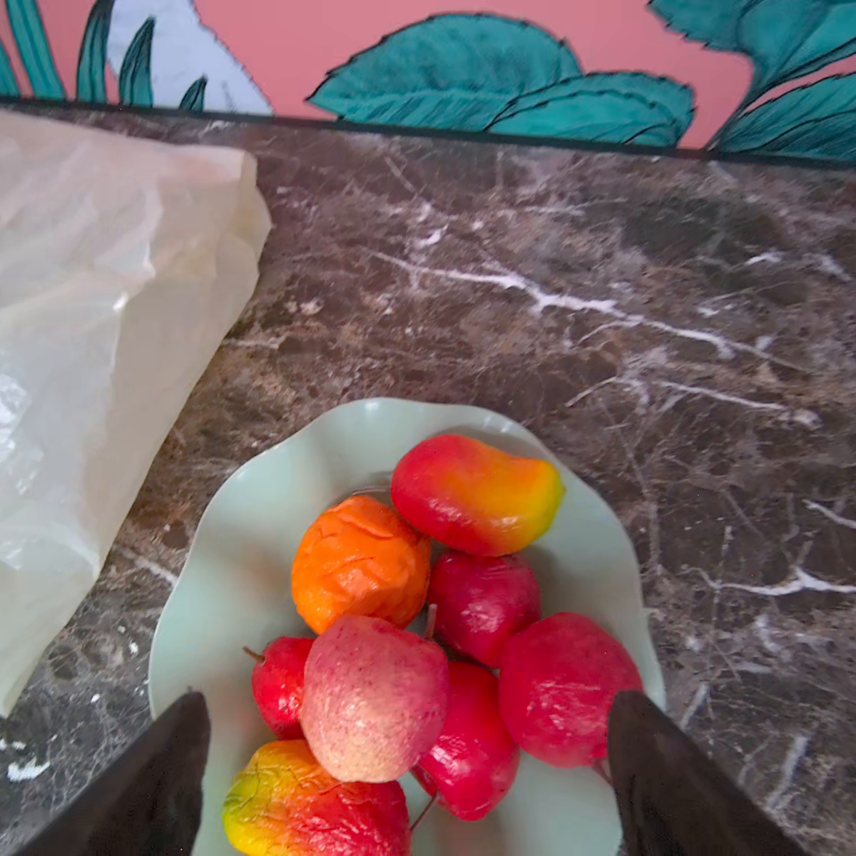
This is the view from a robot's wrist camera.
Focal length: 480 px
<question>How much up or down, in gripper terms, separates the jaws' aim from the plastic bag at (11, 269), in cm? Just the number. Count up as positive.</question>
<answer>6.0</answer>
<question>Does the plastic bag at (11, 269) lie on the left-hand or right-hand side of the gripper?</question>
<answer>left</answer>
<question>How much more must the gripper move forward for its fingers to be level with the plastic bag at (11, 269), in cm? Just the number.</question>
<answer>12.7</answer>
